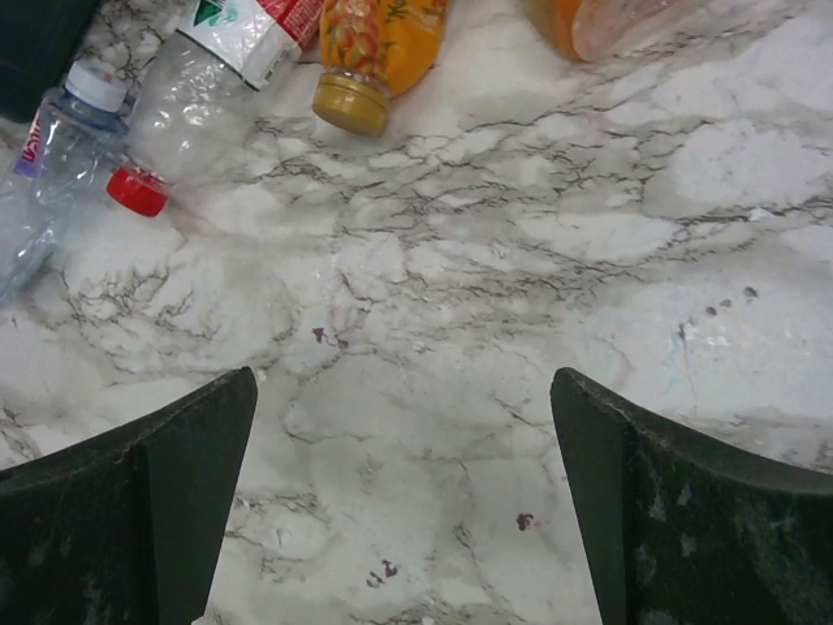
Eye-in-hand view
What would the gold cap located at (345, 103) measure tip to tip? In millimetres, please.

approximately 40 mm

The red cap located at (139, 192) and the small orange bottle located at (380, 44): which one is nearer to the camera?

the small orange bottle

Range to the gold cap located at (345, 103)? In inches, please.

approximately 10 in

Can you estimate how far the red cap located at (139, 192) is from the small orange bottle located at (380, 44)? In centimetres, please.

approximately 17 cm

